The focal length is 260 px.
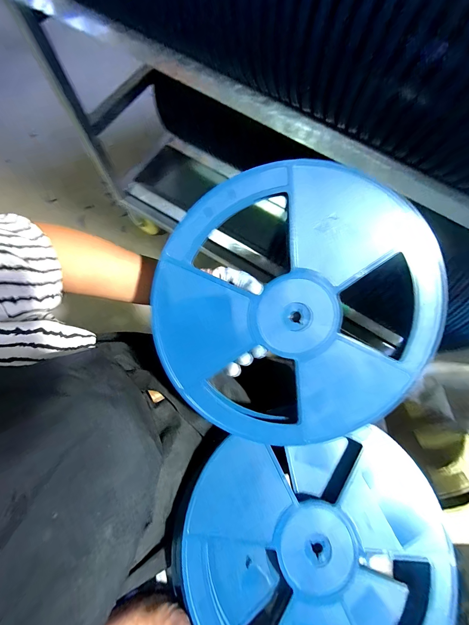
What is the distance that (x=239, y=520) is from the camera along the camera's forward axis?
329 mm

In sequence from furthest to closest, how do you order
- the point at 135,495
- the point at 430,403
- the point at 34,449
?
1. the point at 430,403
2. the point at 135,495
3. the point at 34,449

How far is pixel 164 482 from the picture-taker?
0.327 meters

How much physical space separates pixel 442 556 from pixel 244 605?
0.821ft

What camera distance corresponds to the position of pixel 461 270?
0.483 m

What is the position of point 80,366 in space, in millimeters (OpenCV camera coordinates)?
(-142, 50, 238)

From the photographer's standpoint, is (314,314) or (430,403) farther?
(430,403)

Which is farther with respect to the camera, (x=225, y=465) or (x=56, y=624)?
(x=225, y=465)

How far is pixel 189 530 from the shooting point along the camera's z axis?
0.321 metres

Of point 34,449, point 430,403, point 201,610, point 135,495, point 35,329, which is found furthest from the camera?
point 430,403

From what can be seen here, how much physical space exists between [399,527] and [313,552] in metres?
0.119

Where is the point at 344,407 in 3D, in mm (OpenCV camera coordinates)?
(137, 119, 323)

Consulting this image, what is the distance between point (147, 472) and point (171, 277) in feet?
0.703

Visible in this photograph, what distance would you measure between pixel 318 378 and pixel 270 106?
393 mm

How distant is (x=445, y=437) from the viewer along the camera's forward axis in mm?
400

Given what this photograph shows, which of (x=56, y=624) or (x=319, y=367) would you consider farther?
(x=319, y=367)

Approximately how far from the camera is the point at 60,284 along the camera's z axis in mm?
293

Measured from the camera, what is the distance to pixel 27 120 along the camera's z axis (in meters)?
1.088

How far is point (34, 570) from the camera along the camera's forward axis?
180 mm

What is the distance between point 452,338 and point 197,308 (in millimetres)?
525

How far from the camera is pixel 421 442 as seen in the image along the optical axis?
0.424m

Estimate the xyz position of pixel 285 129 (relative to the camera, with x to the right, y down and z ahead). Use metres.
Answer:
(0.074, -0.270, 0.381)

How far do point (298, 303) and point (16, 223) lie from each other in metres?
0.322
